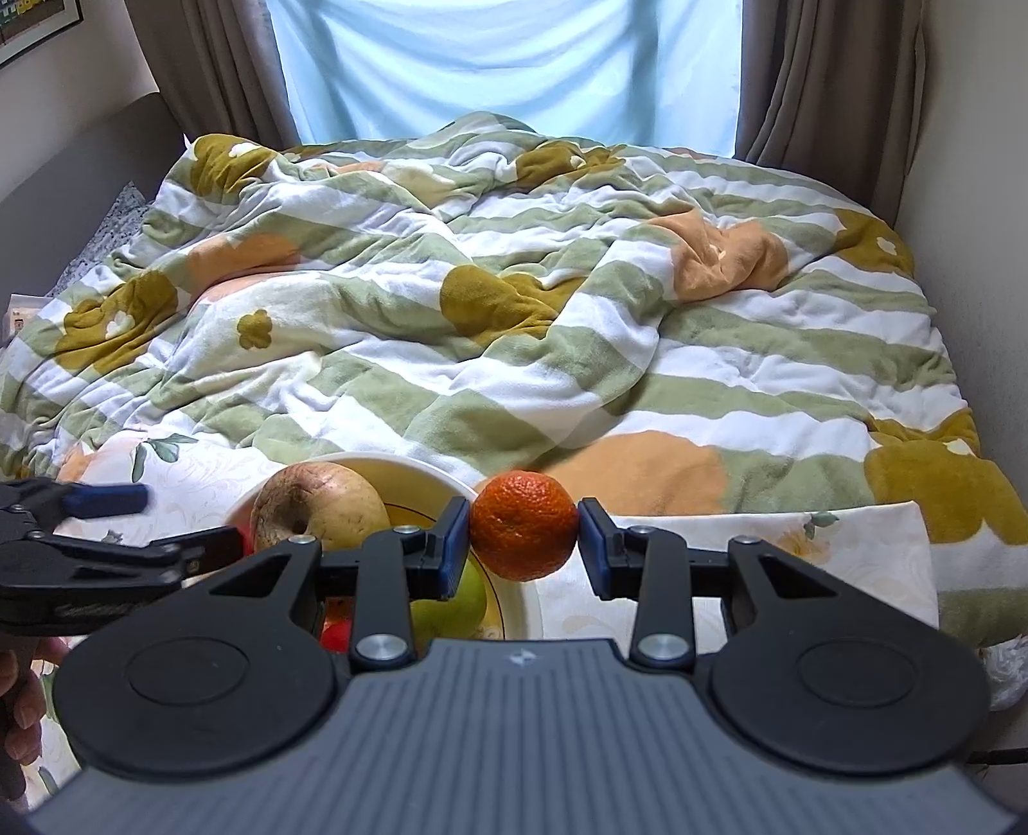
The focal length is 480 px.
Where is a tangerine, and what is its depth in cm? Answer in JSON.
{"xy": [522, 514], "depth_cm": 12.4}
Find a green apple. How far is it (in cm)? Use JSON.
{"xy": [458, 616], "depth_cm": 18.5}
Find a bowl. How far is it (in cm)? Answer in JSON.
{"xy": [416, 491], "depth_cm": 25.0}
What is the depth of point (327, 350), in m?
0.639
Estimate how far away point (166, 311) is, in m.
0.754
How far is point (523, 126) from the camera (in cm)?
104.6
